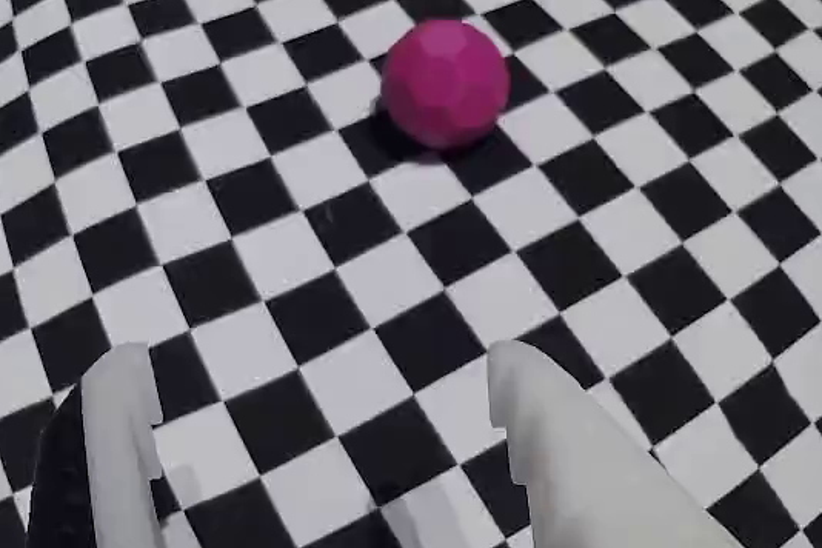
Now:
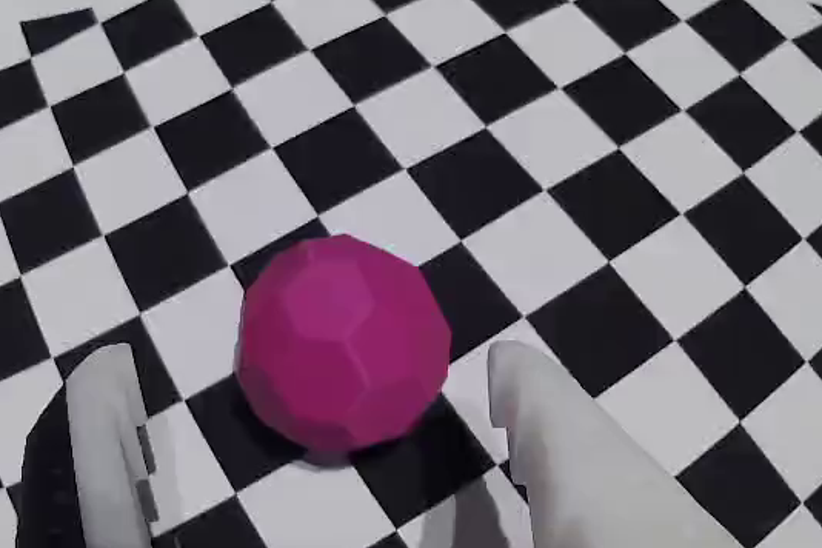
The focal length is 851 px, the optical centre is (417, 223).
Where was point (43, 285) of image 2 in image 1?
[237, 68]
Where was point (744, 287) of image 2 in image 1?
[693, 91]
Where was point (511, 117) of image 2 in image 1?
out of view
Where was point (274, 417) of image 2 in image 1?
[405, 113]
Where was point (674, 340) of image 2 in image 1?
[647, 113]
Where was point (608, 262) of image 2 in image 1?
[605, 69]
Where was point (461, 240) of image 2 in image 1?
[513, 53]
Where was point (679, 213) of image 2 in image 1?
[652, 48]
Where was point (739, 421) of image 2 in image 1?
[689, 160]
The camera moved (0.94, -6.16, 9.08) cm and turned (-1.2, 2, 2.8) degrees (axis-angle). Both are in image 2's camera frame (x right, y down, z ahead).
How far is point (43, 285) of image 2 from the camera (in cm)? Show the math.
In image 1: (237, 68)
Lens distortion: too large to triangulate
Estimated depth ≈ 15.4 cm
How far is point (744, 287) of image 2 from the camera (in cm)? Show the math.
In image 1: (693, 91)
Lens distortion: too large to triangulate
Estimated depth ≈ 15.4 cm
